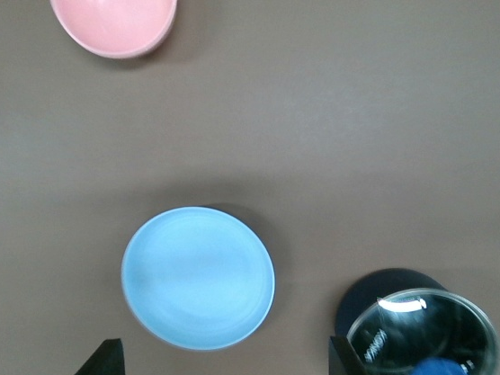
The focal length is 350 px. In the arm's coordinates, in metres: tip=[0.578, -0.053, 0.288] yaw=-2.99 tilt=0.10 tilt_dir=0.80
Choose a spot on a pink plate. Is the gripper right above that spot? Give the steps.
Pink plate: pixel (114, 29)
Spot straight below the gripper: (256, 223)
Gap right in the picture ≈ -0.165 m
Gap up in the picture ≈ 0.237 m
Picture right, in the arm's axes = (cos(yaw), sin(yaw)) = (cos(-2.99), sin(-2.99)) = (-0.989, -0.151)
Picture up, in the arm's axes = (-sin(yaw), cos(yaw)) = (0.151, -0.989)
Move = gap right * picture right + gap up * picture up = -0.165 * (-0.989, -0.151) + 0.237 * (0.151, -0.989) = (0.199, -0.209) m
Goal = tip + move = (0.578, -0.053) + (0.199, -0.209) = (0.777, -0.262) m
Length of the move = sqrt(0.199^2 + (-0.209)^2) = 0.289 m
Lined up (within 0.02 m)? 0.289 >= 0.02, so no
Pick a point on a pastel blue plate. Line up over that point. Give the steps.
Pastel blue plate: pixel (198, 279)
Spot straight below the gripper: (256, 223)
Gap right in the picture ≈ -0.079 m
Gap up in the picture ≈ -0.076 m
Picture right, in the arm's axes = (cos(yaw), sin(yaw)) = (cos(-2.99), sin(-2.99)) = (-0.989, -0.151)
Picture up, in the arm's axes = (-sin(yaw), cos(yaw)) = (0.151, -0.989)
Move = gap right * picture right + gap up * picture up = -0.079 * (-0.989, -0.151) + (-0.076) * (0.151, -0.989) = (0.067, 0.087) m
Goal = tip + move = (0.578, -0.053) + (0.067, 0.087) = (0.645, 0.034) m
Length of the move = sqrt(0.067^2 + 0.087^2) = 0.110 m
Lined up before the move (within 0.02 m)? 0.110 >= 0.02, so no
